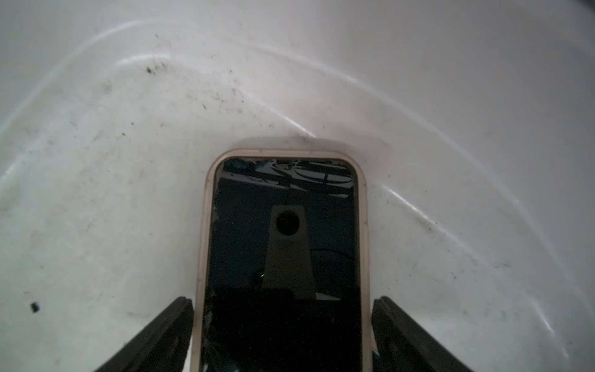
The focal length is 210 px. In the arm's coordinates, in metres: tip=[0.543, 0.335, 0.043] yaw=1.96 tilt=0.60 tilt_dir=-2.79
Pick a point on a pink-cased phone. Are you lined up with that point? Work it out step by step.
Pink-cased phone: pixel (283, 241)
Where the gripper would land if lowered straight down: (292, 305)
Error right in the picture: about -0.005 m
Error up in the picture: about 0.027 m
Picture right, in the arm's axes = (cos(yaw), sin(yaw)) = (cos(1.96), sin(1.96)) = (-0.379, 0.925)
Picture up, in the arm's axes = (-sin(yaw), cos(yaw)) = (-0.925, -0.379)
Move = error right * picture right + error up * picture up = -0.005 * (-0.379, 0.925) + 0.027 * (-0.925, -0.379) = (-0.023, -0.015) m
Goal = tip + move = (0.543, 0.335) + (-0.023, -0.015) = (0.520, 0.320) m
Length of the move = sqrt((-0.023)^2 + (-0.015)^2) = 0.027 m
Lined up (within 0.02 m)? 0.027 >= 0.02, so no
